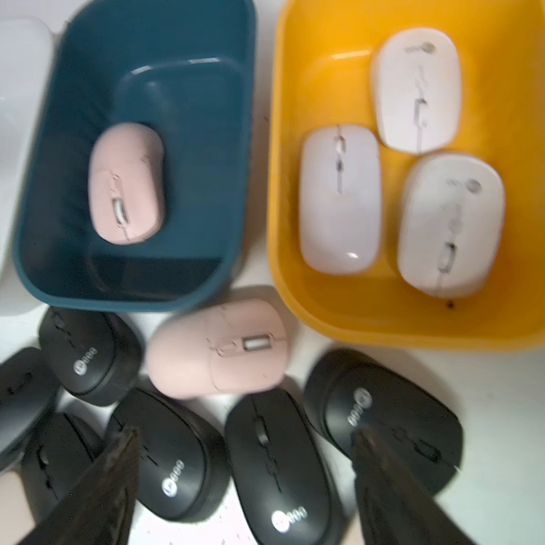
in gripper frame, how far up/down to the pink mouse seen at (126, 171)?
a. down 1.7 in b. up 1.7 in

b

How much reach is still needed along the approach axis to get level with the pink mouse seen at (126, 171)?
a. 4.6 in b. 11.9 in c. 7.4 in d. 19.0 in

c

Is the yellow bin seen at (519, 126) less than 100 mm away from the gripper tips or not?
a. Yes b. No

b

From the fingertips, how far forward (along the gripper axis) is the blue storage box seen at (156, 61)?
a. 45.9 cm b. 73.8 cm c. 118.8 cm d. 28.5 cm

d

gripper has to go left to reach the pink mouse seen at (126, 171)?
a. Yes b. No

a

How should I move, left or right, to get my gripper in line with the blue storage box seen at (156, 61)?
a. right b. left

b

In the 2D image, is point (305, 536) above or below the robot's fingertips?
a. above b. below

b

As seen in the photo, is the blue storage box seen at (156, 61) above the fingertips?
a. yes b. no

a

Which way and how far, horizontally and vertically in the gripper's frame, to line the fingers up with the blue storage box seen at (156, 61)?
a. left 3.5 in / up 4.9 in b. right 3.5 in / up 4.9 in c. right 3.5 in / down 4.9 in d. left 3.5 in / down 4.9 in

a

